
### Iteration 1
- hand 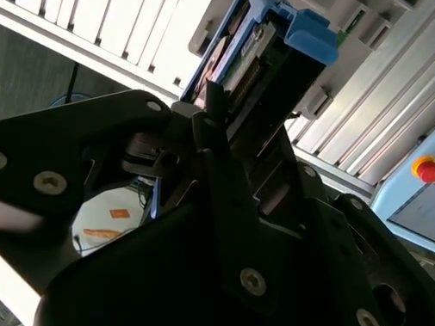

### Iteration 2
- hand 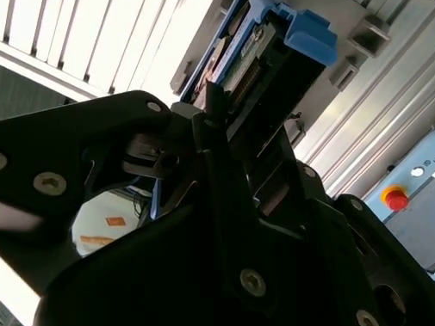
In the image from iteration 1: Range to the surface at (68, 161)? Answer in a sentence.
From the lens, the surface at (68, 161) is about 3.0 inches away.
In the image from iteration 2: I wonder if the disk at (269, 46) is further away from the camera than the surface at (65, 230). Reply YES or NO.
YES
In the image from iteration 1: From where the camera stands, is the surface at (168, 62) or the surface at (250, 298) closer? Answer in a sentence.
Of the surface at (168, 62) and the surface at (250, 298), nearest the camera position is the surface at (250, 298).
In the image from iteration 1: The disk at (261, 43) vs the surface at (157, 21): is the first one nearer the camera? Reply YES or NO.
YES
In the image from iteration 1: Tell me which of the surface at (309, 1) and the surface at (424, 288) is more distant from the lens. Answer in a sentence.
Ranking the surface at (309, 1) and the surface at (424, 288) by depth, the farther comes out as the surface at (309, 1).
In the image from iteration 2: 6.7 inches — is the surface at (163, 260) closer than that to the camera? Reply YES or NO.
YES
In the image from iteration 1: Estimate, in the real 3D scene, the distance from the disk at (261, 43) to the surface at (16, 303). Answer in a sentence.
The distance from the disk at (261, 43) to the surface at (16, 303) is 4.6 inches.
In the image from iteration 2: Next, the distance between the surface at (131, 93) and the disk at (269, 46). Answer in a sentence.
As the crow flies, the surface at (131, 93) to the disk at (269, 46) is 2.1 inches.
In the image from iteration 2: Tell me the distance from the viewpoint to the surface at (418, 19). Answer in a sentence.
The surface at (418, 19) appears at a camera distance of 16.0 inches.
